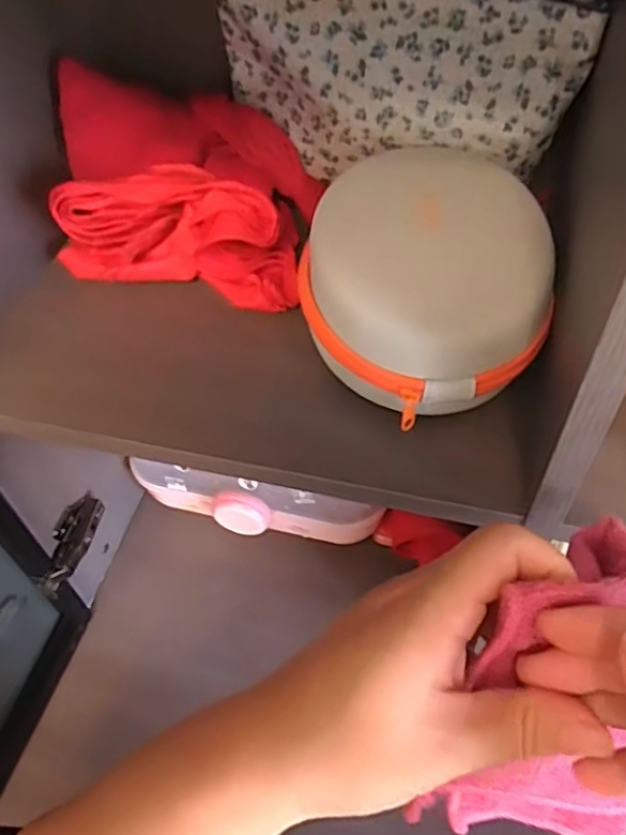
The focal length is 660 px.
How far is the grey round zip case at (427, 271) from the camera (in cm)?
40.5
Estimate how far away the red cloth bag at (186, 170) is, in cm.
47.2
